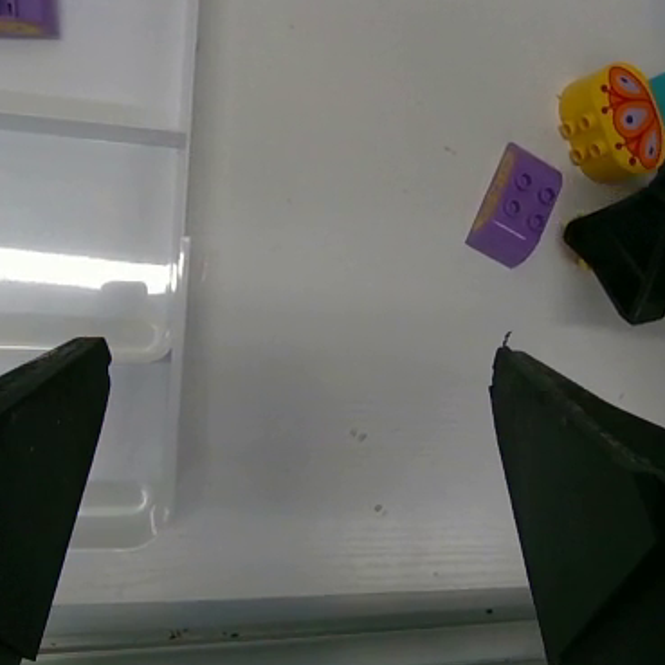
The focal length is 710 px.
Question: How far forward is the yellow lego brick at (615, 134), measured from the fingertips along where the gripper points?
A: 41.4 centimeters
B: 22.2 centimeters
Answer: B: 22.2 centimeters

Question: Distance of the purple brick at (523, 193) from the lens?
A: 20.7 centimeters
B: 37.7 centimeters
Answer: B: 37.7 centimeters

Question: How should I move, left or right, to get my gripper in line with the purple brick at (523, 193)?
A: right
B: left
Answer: A: right

